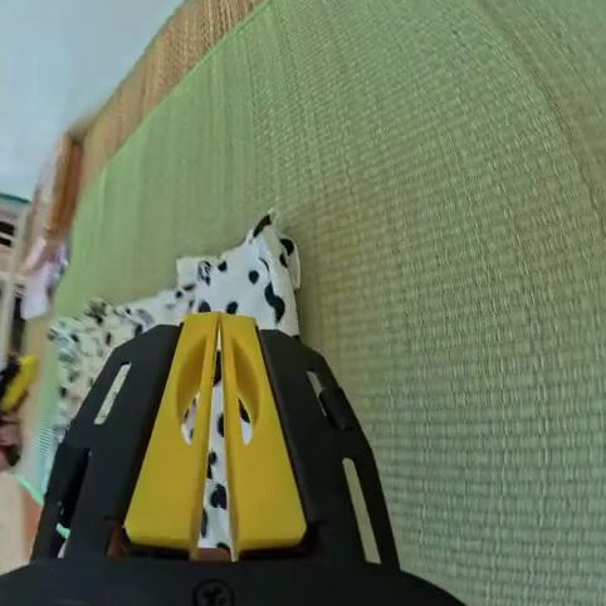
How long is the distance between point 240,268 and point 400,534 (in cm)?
24.2

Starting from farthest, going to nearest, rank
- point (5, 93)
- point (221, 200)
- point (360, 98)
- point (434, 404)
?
point (5, 93)
point (221, 200)
point (360, 98)
point (434, 404)

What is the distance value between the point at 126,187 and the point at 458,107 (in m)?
0.573

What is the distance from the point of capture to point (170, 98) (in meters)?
0.536

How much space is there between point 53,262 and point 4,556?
3.425 m

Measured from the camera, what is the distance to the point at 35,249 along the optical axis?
0.833 metres

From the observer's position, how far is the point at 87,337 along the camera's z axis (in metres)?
0.538

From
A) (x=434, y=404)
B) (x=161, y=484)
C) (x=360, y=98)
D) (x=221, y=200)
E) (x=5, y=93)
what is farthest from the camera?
(x=5, y=93)

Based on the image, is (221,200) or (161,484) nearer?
(161,484)

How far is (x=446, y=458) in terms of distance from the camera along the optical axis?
0.196 m

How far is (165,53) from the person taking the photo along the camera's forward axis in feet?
1.968

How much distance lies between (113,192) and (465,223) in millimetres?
655

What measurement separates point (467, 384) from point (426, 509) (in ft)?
0.262

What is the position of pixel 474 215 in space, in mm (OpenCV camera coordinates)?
(112, -56, 216)

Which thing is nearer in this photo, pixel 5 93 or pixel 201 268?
pixel 201 268

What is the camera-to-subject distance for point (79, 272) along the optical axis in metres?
0.690

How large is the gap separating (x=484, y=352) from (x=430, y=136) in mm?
154

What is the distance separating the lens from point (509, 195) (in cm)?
20.2

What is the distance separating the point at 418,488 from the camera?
20.1 centimetres

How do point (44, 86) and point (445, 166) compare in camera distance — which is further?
point (44, 86)

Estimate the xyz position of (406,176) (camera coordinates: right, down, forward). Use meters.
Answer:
(0.079, -0.092, 0.251)

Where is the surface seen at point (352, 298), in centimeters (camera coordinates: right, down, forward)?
(3.7, -0.3, 26.3)

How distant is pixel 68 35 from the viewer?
57.6 cm
